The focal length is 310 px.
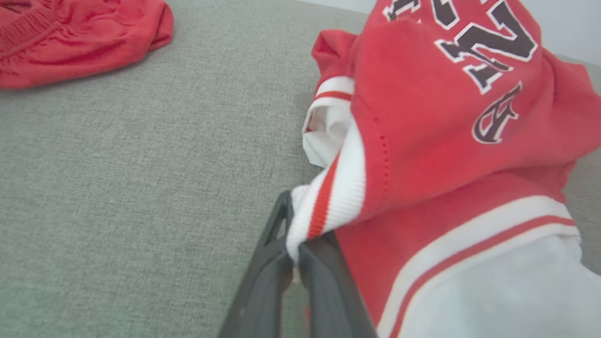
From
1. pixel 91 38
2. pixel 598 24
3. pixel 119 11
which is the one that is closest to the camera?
pixel 91 38

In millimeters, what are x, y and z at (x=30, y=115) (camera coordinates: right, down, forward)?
(-169, -34, 182)

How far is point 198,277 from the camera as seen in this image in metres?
0.138

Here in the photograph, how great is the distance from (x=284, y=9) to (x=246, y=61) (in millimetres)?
147

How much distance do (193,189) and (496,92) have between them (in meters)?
0.159

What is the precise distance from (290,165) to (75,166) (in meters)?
0.121

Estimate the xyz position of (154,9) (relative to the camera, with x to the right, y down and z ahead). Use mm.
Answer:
(-119, -130, 249)

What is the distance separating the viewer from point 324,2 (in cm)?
58.0

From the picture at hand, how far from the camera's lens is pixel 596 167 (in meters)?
0.230

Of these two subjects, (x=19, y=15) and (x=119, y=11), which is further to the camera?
(x=119, y=11)

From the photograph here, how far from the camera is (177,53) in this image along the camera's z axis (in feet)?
0.806

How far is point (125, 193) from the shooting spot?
0.520 feet

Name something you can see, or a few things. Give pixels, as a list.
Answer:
- garment (441, 110)

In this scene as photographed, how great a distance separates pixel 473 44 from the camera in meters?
0.213

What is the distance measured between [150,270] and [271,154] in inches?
3.66

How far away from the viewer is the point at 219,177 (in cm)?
17.2

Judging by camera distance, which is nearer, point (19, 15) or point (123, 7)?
point (19, 15)

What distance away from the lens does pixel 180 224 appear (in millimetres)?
153
